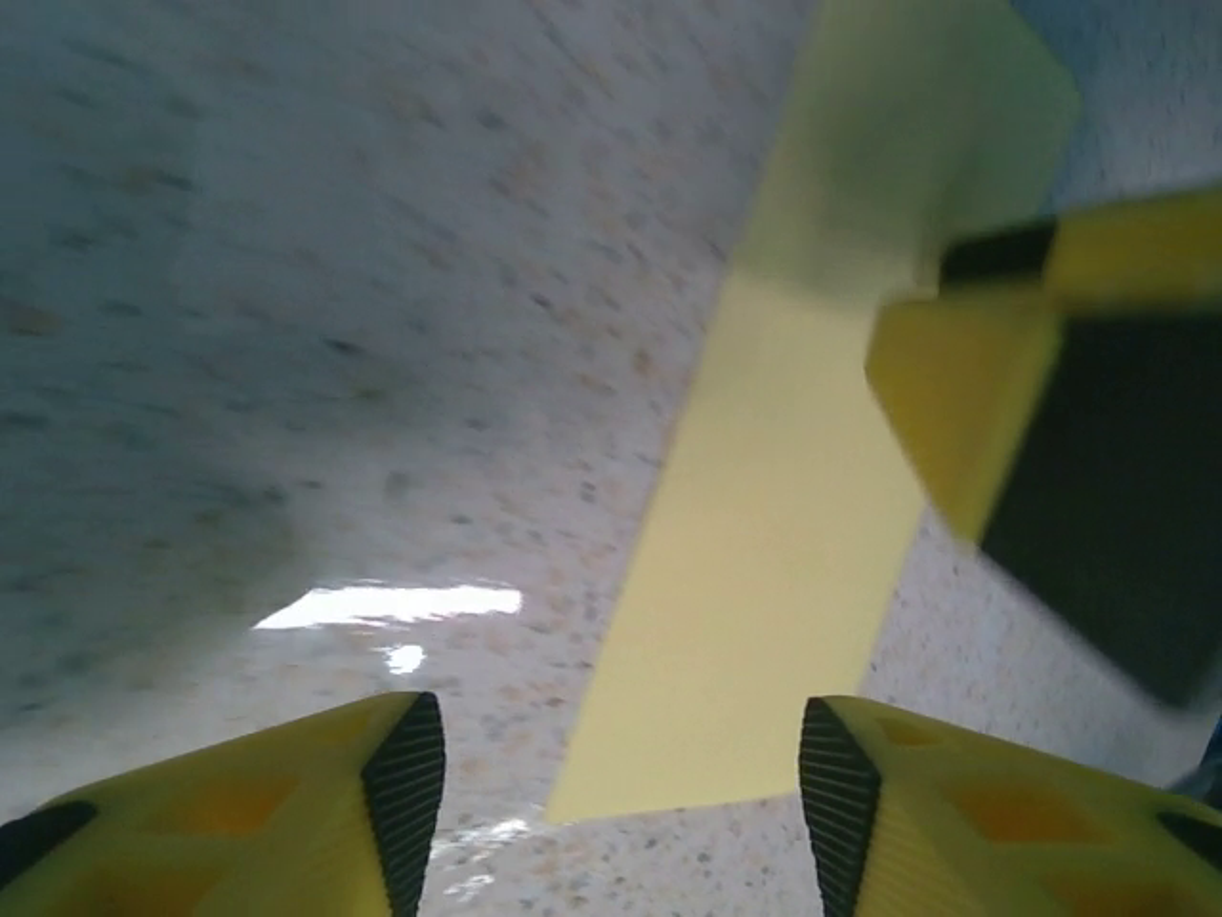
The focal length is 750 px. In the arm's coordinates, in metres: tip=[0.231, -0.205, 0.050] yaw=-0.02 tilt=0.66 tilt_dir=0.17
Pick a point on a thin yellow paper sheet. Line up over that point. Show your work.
Thin yellow paper sheet: at (930, 113)
Where the gripper would land: (471, 594)
Gap right in the picture ≈ 0.111 m
Gap up in the picture ≈ 0.077 m
Picture right, in the arm's axes = (cos(yaw), sin(yaw)) = (cos(-0.02), sin(-0.02)) = (1.000, -0.020)
Picture up, in the arm's axes = (-sin(yaw), cos(yaw)) = (0.020, 1.000)
Move = gap right · picture right + gap up · picture up = 0.111 · (1.000, -0.020) + 0.077 · (0.020, 1.000) = (0.113, 0.075) m
Goal = tip + move = (0.231, -0.205) + (0.113, 0.075) = (0.344, -0.130) m
Length of the move = √(0.113² + 0.075²) = 0.136 m
Lined up before the move (within 0.02 m)? 0.136 ≥ 0.02, so no
